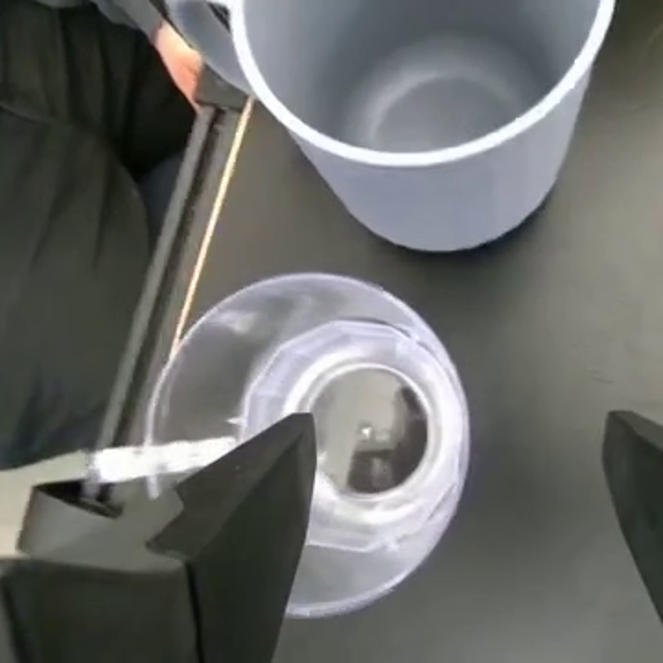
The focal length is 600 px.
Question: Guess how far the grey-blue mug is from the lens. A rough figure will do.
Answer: 23 cm.

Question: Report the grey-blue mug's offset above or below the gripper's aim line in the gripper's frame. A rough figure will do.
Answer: 6 cm up in the tool frame.

